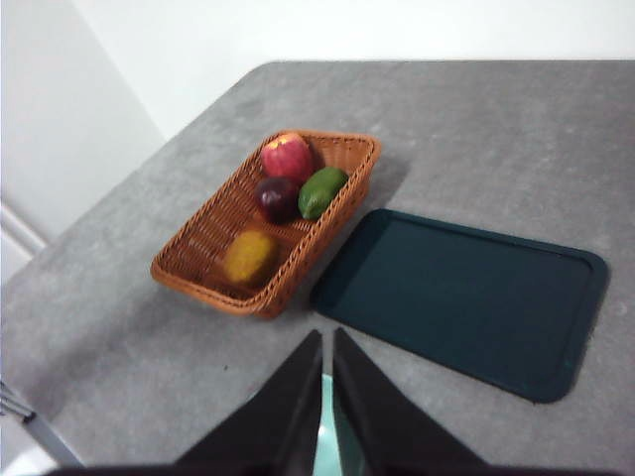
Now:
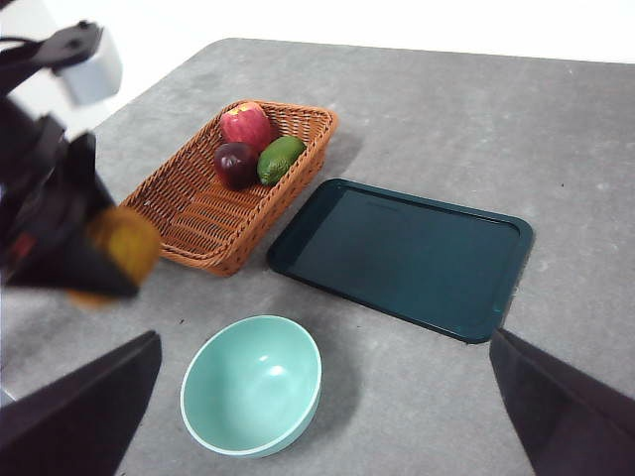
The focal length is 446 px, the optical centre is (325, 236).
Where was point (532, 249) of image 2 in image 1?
[608, 288]
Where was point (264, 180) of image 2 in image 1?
[305, 216]
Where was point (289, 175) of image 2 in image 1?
[330, 210]
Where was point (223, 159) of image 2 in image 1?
[264, 195]
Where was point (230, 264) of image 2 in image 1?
[272, 308]
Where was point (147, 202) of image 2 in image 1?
[191, 242]
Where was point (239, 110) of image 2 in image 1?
[279, 142]
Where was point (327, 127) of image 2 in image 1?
[370, 155]
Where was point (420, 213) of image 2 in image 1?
[474, 247]
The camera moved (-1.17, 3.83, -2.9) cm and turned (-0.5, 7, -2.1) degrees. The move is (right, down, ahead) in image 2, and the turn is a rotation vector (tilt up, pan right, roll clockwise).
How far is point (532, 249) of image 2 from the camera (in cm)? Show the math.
Match in image 1: (608, 288)
Lens distortion: small
Corrected for the turn = (608, 288) rotated by (0.5, -7, 2.1) degrees = (535, 289)
Shift in y = 289 - 249 = 40 px
Pixels from centre = 289 - 236 = 53 px
Depth = (focal length * move down - pixels from centre * move ahead) / shift = (446 * 3.83 - 53 * (-2.9)) / 40 = (1708.18 - (-153.7)) / 40 = 1861.88 / 40 = 46.5 cm
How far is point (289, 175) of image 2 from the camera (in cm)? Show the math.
Match in image 1: (330, 210)
Lens distortion: small
Corrected for the turn = (330, 210) rotated by (0.5, -7, 2.1) degrees = (276, 205)
Shift in y = 205 - 175 = 30 px
Pixels from centre = 205 - 236 = -31 px
Depth = (focal length * move down - pixels from centre * move ahead) / shift = (446 * 3.83 - (-31) * (-2.9)) / 30 = (1708.18 - 89.9) / 30 = 1618.28 / 30 = 53.9 cm
